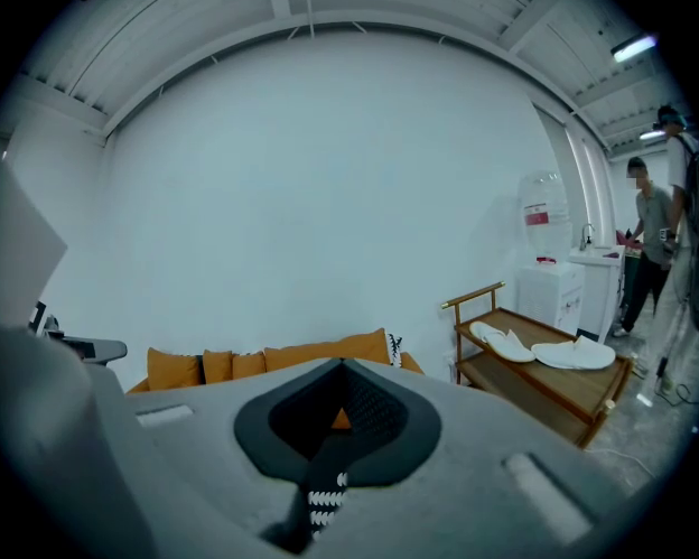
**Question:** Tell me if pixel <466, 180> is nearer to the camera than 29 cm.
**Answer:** No

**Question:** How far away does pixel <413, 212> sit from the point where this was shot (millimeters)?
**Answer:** 700 mm

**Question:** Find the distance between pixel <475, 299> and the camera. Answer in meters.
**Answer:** 0.726 m

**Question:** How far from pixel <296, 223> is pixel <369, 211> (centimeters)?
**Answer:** 31.2 cm

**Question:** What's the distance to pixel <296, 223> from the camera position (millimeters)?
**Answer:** 674 mm

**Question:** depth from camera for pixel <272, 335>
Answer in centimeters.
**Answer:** 72.3 cm

